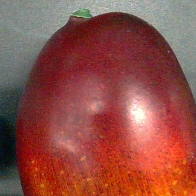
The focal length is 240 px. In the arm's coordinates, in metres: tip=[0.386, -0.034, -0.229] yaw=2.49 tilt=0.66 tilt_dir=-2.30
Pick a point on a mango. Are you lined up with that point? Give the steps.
Mango: at (112, 123)
Spot straight below the gripper: (82, 119)
Error right in the image ≈ 0.002 m
Error up in the image ≈ 0.003 m
Image right, in the arm's axes = (cos(yaw), sin(yaw)) = (cos(2.49), sin(2.49)) = (-0.795, 0.606)
Image up, in the arm's axes = (-sin(yaw), cos(yaw)) = (-0.606, -0.795)
Move = error right × image right + error up × image up = 0.002 × (-0.795, 0.606) + 0.003 × (-0.606, -0.795) = (-0.003, -0.001) m
Target = tip + move = (0.386, -0.034) + (-0.003, -0.001) = (0.383, -0.035) m
Distance to move = √((-0.003)² + (-0.001)²) = 0.003 m
Lined up (within 0.02 m)? 0.003 < 0.02, so yes
